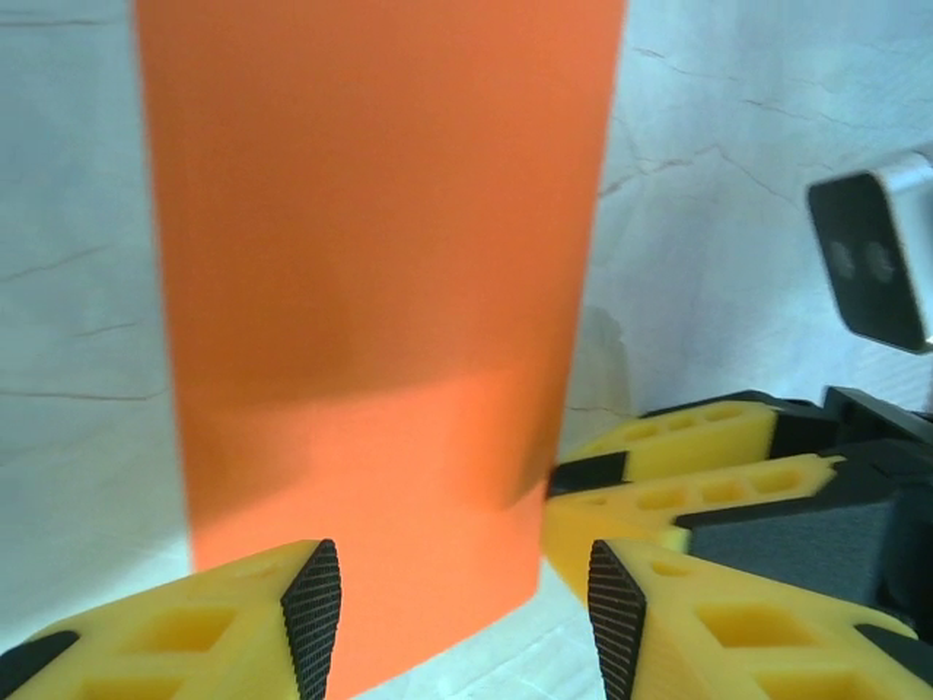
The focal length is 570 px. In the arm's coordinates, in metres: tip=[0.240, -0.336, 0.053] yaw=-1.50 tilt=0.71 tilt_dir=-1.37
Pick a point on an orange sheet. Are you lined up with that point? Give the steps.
Orange sheet: at (376, 168)
Where the gripper would land, going straight down: (352, 477)
Offset right in the picture ~ 0.008 m
Offset up in the picture ~ 0.060 m
Picture right, in the arm's axes = (cos(yaw), sin(yaw)) = (cos(-1.50), sin(-1.50)) = (0.071, -0.997)
Picture up, in the arm's axes = (-sin(yaw), cos(yaw)) = (0.997, 0.071)
Move = offset right * picture right + offset up * picture up = 0.008 * (0.071, -0.997) + 0.060 * (0.997, 0.071) = (0.060, -0.004) m
Goal = tip + move = (0.240, -0.336) + (0.060, -0.004) = (0.300, -0.340) m
Length of the move = sqrt(0.060**2 + (-0.004)**2) = 0.060 m
Lined up (within 0.02 m)? 0.060 >= 0.02, so no
